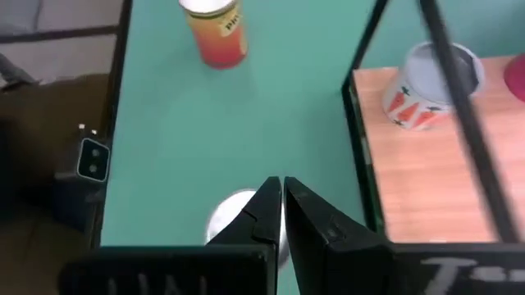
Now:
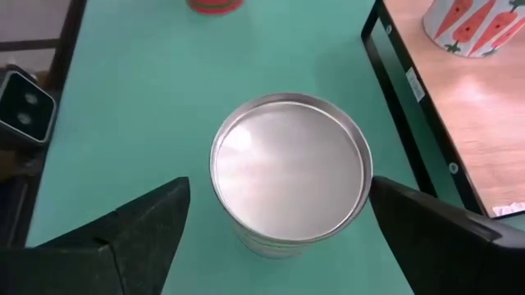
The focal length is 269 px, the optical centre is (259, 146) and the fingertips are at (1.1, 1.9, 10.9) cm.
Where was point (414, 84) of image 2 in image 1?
[365, 150]
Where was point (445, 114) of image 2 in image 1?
[382, 180]
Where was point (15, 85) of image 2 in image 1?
[86, 147]
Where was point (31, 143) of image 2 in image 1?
[97, 184]
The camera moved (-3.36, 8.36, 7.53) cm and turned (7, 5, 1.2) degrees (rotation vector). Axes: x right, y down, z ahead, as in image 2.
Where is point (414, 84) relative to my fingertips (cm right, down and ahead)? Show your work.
Same point in image 1: (365, 150)
Lens distortion: small
Corrected for the turn = (365, 150) rotated by (-7, -5, -1.2) degrees = (340, 181)
Disparity in y = 181 - 84 = 97 px
Pixels from centre = 181 - 146 = 35 px
Depth = (focal length * move down - pixels from centre * move ahead) / disparity = (269 * 8.36 - 35 * 7.53) / 97 = (2248.84 - 263.55) / 97 = 1985.29 / 97 = 20.5 cm
Right of the camera ~ 12.0 cm
Down from the camera ~ -4.8 cm
From the fingertips = (right, down, depth) - fingertips = (12.0, -4.8, 20.5) - (1.1, 1.9, 10.9) = (10.9, -6.7, 9.6) cm
If I closed now, would that point be between the fingertips? no
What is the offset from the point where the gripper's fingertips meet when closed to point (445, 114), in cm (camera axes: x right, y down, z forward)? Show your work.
Same point in image 1: (382, 180)
Lens distortion: small
Corrected for the turn = (382, 180) rotated by (-7, -5, -1.2) degrees = (358, 210)
Disparity in y = 210 - 114 = 96 px
Pixels from centre = 210 - 146 = 64 px
Depth = (focal length * move down - pixels from centre * move ahead) / disparity = (269 * 8.36 - 64 * 7.53) / 96 = (2248.84 - 481.92) / 96 = 1766.92 / 96 = 18.4 cm
Right of the camera ~ 12.9 cm
Down from the camera ~ -2.3 cm
From the fingertips = (right, down, depth) - fingertips = (12.9, -2.3, 18.4) - (1.1, 1.9, 10.9) = (11.8, -4.2, 7.5) cm
If I closed now, would that point be between the fingertips? no
